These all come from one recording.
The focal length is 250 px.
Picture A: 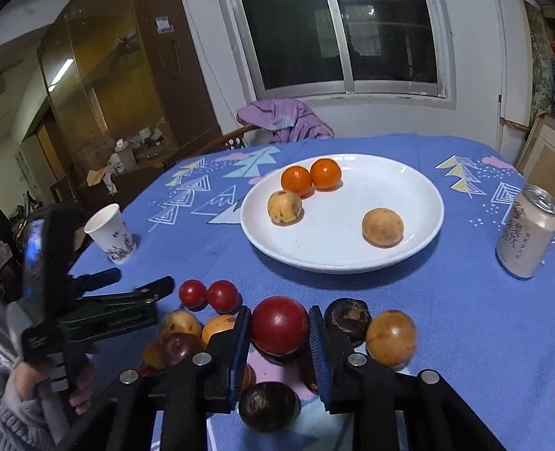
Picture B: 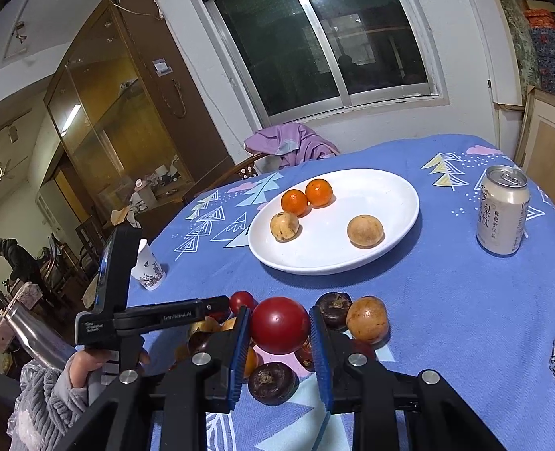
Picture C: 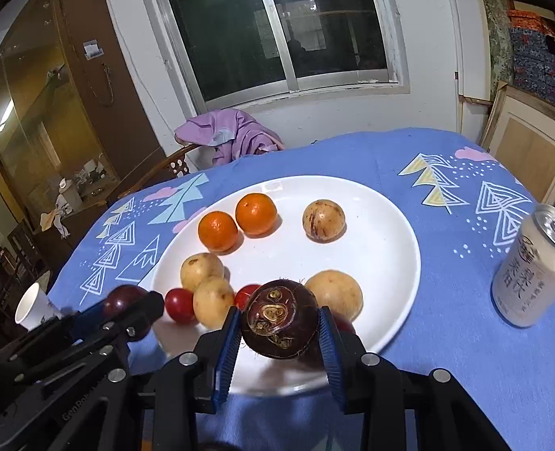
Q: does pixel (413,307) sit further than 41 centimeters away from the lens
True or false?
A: False.
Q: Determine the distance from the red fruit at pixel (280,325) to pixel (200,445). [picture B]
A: 7.2 centimeters.
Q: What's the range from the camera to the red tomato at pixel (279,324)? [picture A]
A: 10.6 centimeters.
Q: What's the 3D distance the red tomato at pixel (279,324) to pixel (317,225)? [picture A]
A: 20.7 centimeters.
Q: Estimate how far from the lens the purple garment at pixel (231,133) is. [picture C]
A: 93.1 centimeters.
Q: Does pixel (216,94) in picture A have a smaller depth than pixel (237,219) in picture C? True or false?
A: False.
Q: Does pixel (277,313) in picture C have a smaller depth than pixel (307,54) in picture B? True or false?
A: True.
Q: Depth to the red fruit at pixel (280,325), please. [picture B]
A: 10.7 centimeters.
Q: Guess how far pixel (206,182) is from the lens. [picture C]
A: 44.0 centimeters.
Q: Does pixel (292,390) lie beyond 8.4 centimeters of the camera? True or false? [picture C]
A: True.
